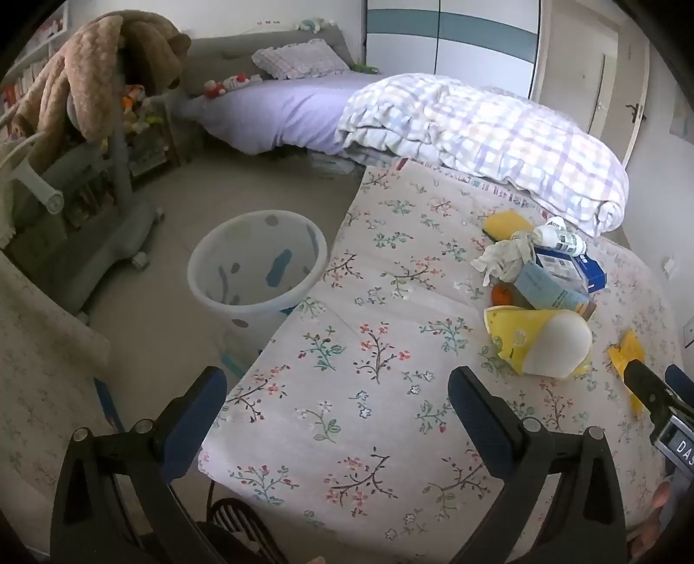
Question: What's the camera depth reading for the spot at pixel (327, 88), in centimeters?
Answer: 67.8 cm

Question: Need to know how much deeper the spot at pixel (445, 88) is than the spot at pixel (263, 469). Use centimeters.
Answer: 29.9 cm

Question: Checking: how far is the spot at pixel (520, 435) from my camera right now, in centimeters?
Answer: 5.8 cm

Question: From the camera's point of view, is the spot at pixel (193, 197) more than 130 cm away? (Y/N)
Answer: N

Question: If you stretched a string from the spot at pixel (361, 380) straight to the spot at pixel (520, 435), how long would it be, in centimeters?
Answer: 16.0 cm

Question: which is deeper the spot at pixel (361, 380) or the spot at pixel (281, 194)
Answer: the spot at pixel (281, 194)

